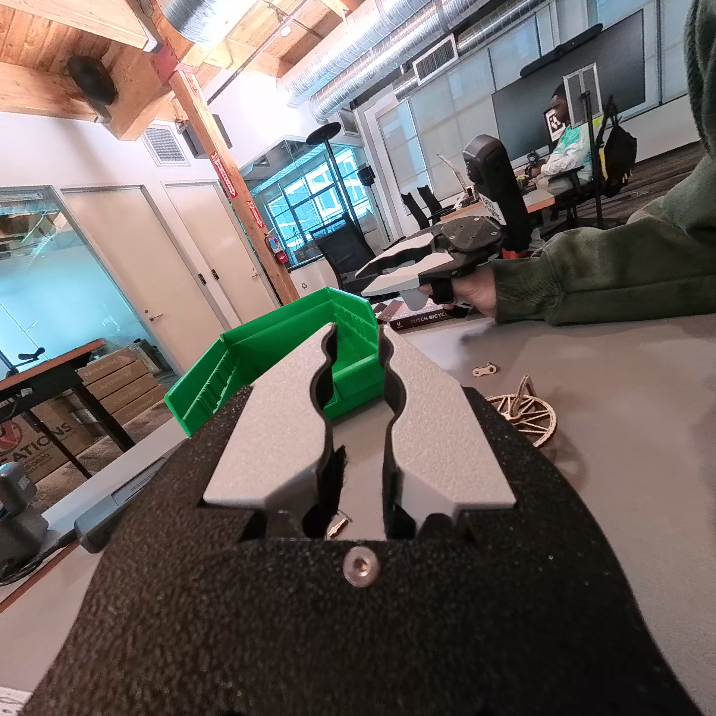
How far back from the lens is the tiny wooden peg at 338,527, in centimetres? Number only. 20.0
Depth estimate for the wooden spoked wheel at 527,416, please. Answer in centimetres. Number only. 20.8
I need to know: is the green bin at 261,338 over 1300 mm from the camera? no
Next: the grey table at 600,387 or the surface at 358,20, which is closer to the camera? grey table at 600,387
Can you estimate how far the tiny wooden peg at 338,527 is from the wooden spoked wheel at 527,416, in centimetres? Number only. 14.9
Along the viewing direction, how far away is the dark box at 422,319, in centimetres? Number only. 47.8
